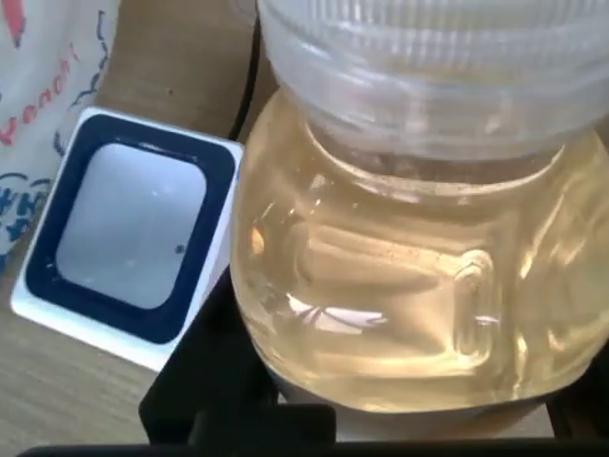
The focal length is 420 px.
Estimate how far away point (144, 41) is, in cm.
30.6
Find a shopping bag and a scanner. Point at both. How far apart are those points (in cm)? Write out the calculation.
Shopping bag: at (6, 103), depth ≈ 20.7 cm
Scanner: at (127, 248), depth ≈ 18.6 cm
Difference across the image ≈ 10.2 cm
Depth difference = 20.7 - 18.6 = 2.1 cm
Distance = √(difference across the image² + depth difference²) = √(10.2² + 2.1²) = 10.4 cm
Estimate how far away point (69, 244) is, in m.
0.19
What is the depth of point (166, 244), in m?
0.18
